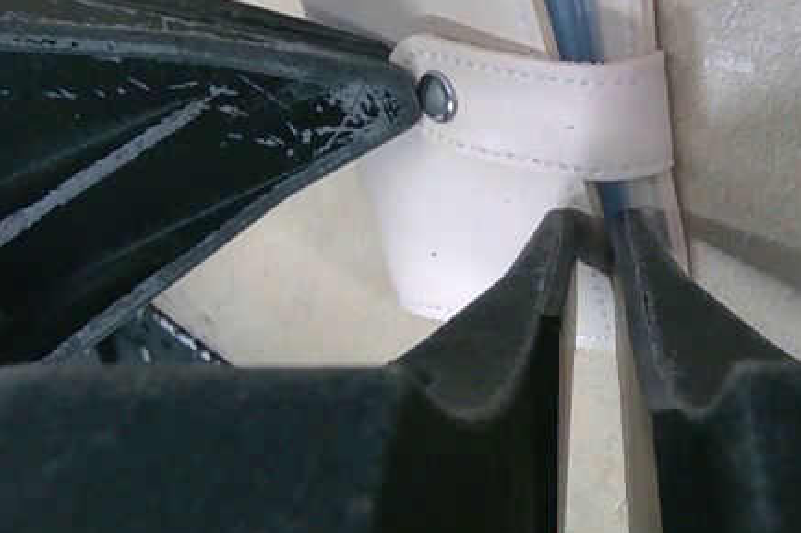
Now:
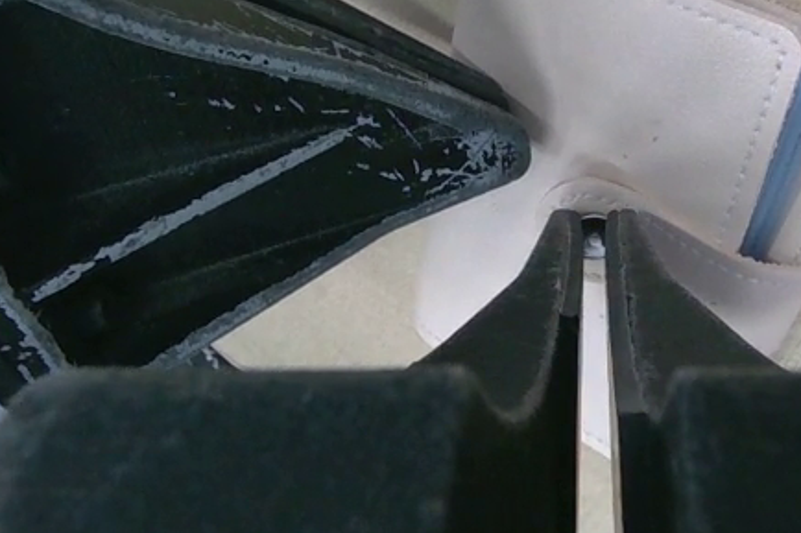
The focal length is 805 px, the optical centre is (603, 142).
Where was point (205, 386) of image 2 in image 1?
on the gripper
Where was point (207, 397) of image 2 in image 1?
on the gripper
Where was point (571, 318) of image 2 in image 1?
on the gripper
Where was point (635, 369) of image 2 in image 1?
on the gripper
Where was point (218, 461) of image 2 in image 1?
on the gripper
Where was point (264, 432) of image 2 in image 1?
on the gripper
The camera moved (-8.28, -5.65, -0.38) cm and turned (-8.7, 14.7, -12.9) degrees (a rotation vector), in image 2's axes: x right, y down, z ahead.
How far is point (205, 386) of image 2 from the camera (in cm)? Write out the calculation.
Match in image 1: it moves with the camera, so can't triangulate
Estimated depth: about 3.4 cm
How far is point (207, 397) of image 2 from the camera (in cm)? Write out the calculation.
Match in image 1: it moves with the camera, so can't triangulate
Estimated depth: about 3.3 cm
